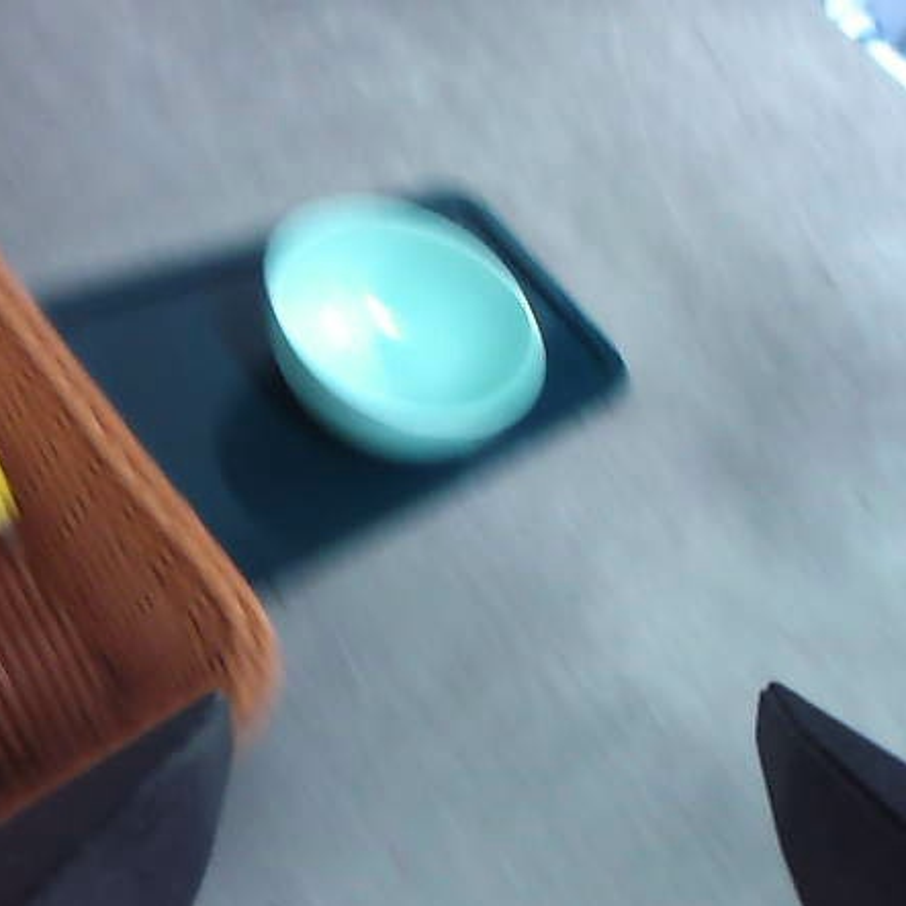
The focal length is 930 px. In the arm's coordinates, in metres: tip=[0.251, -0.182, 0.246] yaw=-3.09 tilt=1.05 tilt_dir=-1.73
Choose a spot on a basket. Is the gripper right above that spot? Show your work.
Basket: pixel (74, 614)
Spot straight below the gripper: below the image
Error right in the image ≈ -0.082 m
Error up in the image ≈ 0.110 m
Image right, in the arm's axes = (cos(yaw), sin(yaw)) = (cos(-3.09), sin(-3.09)) = (-0.999, -0.052)
Image up, in the arm's axes = (-sin(yaw), cos(yaw)) = (0.052, -0.999)
Move = error right × image right + error up × image up = -0.082 × (-0.999, -0.052) + 0.110 × (0.052, -0.999) = (0.088, -0.106) m
New position = tip + move = (0.251, -0.182) + (0.088, -0.106) = (0.339, -0.288) m
Length of the move = √(0.088² + (-0.106)²) = 0.138 m
Lined up (within 0.02 m)? 0.138 ≥ 0.02, so no
